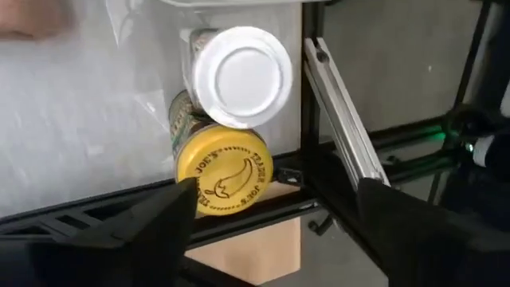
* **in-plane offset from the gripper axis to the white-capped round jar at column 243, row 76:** Left 1.7 centimetres and up 4.5 centimetres.
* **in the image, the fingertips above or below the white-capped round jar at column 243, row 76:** Below.
